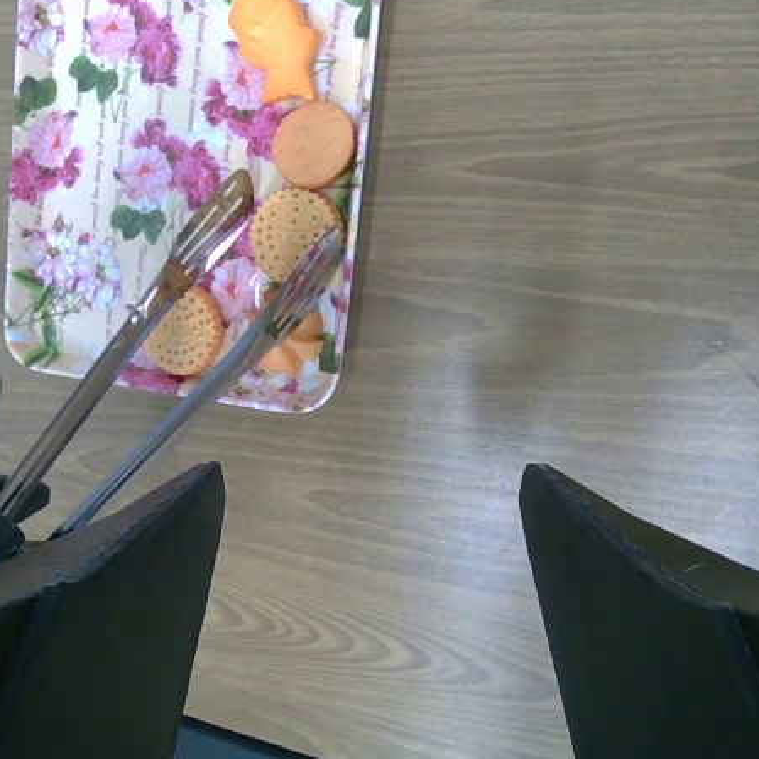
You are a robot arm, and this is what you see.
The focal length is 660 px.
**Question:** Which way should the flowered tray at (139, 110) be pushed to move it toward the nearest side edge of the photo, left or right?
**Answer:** left

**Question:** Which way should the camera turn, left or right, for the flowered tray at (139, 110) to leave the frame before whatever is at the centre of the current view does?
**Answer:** right

